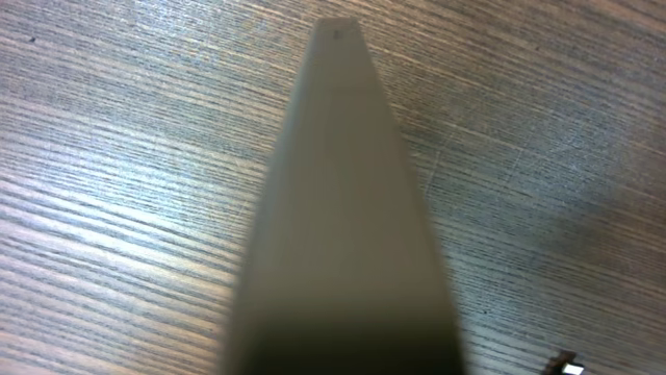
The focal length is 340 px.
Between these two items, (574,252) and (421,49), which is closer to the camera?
(421,49)

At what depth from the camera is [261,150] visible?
121mm

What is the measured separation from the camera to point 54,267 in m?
0.14

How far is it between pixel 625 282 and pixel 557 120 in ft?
0.27

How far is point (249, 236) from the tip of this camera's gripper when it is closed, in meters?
0.05

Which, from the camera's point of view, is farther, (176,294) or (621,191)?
(176,294)

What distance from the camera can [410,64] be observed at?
0.356ft

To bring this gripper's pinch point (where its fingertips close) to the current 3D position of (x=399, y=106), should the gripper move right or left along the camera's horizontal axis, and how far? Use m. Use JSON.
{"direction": "right", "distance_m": 0.023}

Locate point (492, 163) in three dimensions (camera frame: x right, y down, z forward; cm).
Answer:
(5.7, -0.9, 12.1)

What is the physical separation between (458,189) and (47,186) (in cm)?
15.6

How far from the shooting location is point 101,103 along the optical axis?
0.12m

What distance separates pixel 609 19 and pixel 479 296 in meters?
0.11

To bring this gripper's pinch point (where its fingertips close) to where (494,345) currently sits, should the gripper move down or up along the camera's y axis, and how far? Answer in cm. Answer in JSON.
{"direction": "down", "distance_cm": 3.8}

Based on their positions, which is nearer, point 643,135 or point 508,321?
point 643,135

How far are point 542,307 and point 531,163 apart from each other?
0.225 ft

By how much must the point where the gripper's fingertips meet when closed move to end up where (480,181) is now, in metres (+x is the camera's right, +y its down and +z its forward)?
(0.055, -0.036, 0.028)

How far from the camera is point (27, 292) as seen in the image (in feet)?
0.49

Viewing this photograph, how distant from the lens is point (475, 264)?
0.14 m

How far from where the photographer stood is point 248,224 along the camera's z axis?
132 millimetres

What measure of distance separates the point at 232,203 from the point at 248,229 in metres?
0.01

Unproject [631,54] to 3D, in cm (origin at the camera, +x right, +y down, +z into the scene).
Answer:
(9.4, -4.2, 10.6)

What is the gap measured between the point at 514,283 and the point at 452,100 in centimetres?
8.3

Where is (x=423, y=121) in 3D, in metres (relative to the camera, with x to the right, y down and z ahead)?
(0.031, -0.023, 0.116)

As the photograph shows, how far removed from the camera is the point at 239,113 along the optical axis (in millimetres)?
116

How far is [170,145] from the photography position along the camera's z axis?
12.1 centimetres
